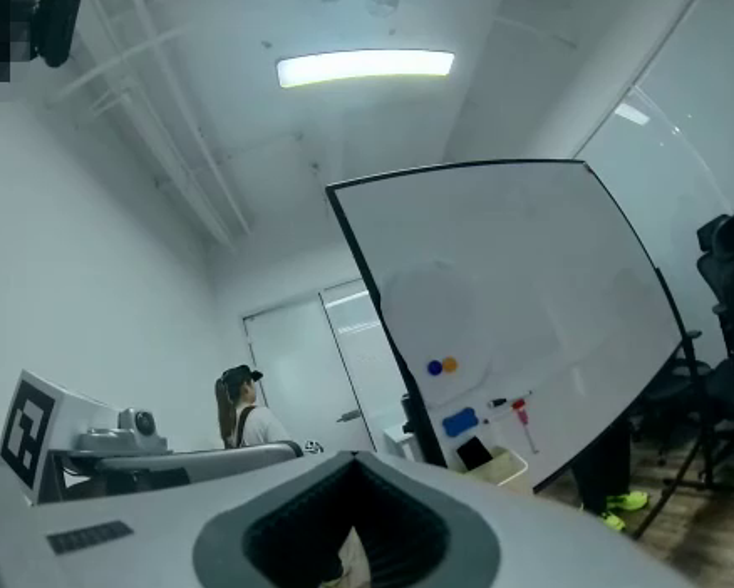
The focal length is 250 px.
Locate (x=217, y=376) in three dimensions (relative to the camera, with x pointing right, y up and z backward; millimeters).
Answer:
(-1484, -784, -2170)

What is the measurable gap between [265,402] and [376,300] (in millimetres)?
2373

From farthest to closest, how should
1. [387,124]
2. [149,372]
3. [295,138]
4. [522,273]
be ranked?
[387,124] → [295,138] → [149,372] → [522,273]

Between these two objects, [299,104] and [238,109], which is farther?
[299,104]

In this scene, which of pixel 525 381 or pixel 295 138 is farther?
pixel 295 138

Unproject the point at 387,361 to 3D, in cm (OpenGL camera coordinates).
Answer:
(22.8, -71.1, -262.2)

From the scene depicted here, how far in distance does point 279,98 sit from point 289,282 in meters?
1.871

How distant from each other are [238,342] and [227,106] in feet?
7.577

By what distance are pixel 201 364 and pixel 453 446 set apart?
228.0cm

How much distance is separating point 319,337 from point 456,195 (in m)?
2.228

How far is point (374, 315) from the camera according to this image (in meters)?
2.792

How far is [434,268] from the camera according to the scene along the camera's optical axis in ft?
1.972

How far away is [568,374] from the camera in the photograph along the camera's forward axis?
52.5cm

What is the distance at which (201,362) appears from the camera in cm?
197.3

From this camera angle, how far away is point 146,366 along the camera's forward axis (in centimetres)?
124.7

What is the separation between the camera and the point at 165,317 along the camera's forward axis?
5.410 feet

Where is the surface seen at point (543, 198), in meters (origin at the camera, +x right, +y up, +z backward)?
(0.609, 0.343, -0.773)

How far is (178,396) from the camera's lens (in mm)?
1459

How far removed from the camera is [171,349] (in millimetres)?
1598

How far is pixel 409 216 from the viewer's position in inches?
26.05

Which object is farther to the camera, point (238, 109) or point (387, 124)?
point (387, 124)

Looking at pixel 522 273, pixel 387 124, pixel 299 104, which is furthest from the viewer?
pixel 387 124

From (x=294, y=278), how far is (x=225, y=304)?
2.845 feet
